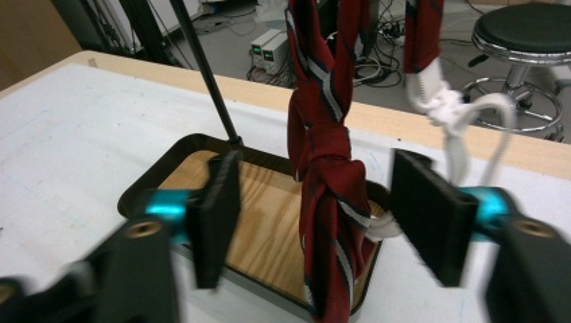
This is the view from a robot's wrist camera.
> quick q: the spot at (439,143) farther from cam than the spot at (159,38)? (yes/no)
No.
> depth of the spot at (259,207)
Estimated at 9.2 inches.
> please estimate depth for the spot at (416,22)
3.1 inches.
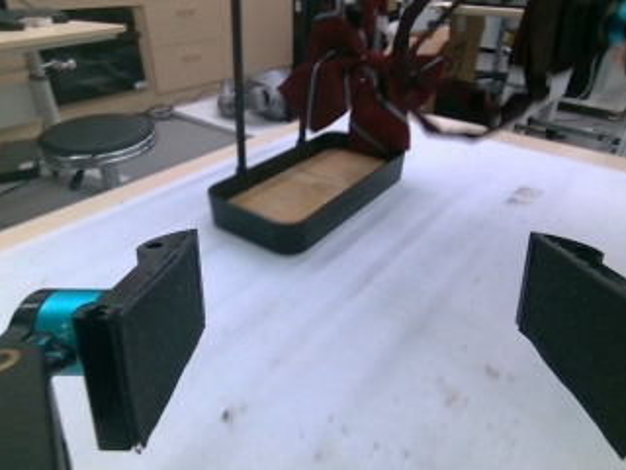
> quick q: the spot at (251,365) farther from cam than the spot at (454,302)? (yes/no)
No.
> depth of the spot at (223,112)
Estimated at 99.7 inches.
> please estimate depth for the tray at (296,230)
12.4 inches.
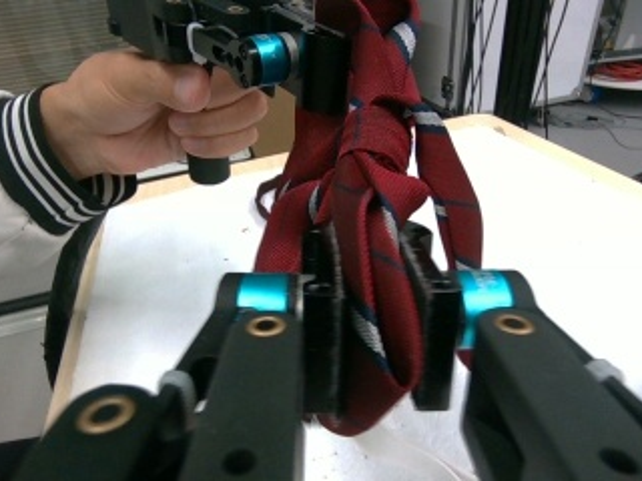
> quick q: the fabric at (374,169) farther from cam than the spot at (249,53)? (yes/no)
No.
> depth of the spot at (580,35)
Estimated at 81.6 inches.
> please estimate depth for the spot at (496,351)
2.5 inches.
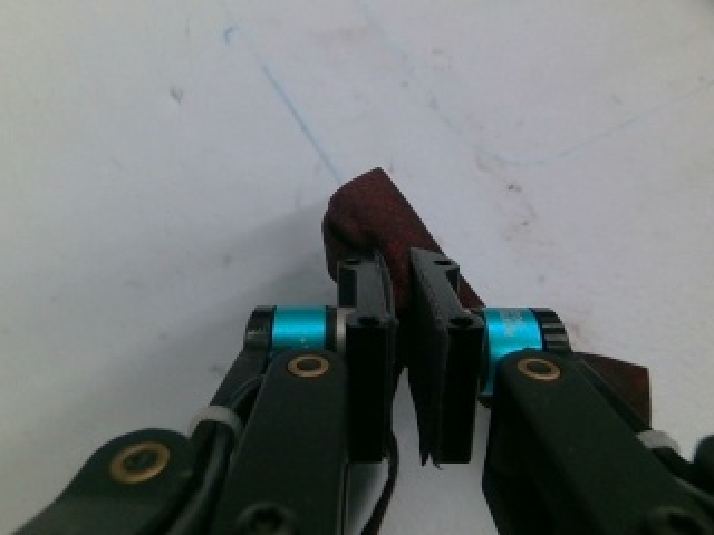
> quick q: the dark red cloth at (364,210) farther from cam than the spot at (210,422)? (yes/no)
Yes.
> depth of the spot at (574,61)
Estimated at 8.7 inches.
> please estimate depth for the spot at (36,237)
5.0 inches.
